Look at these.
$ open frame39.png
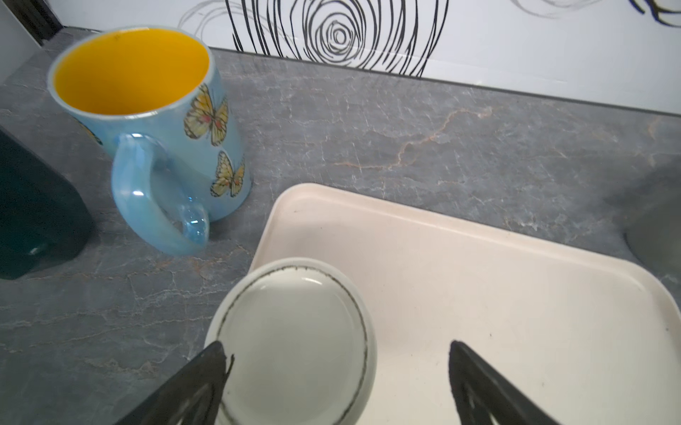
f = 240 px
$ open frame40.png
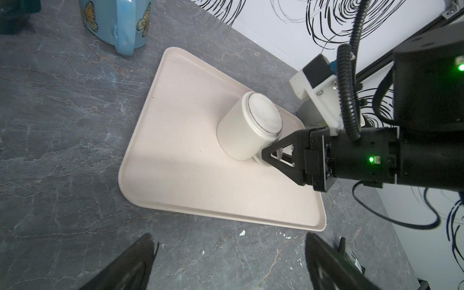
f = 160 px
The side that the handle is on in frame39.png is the left.
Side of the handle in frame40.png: left.
